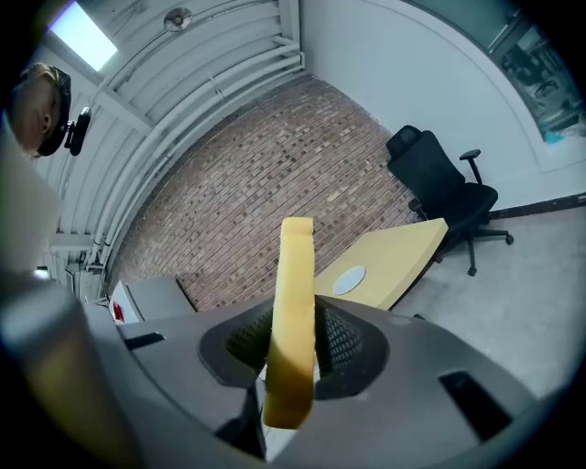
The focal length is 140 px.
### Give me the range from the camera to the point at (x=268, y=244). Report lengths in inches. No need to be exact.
45

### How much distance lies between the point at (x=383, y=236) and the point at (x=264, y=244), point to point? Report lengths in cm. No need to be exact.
88

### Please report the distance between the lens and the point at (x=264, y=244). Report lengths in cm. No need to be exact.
115

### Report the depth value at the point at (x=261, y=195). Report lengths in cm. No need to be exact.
118

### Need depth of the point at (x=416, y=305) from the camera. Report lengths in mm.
848

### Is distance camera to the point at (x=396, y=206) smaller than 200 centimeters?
yes

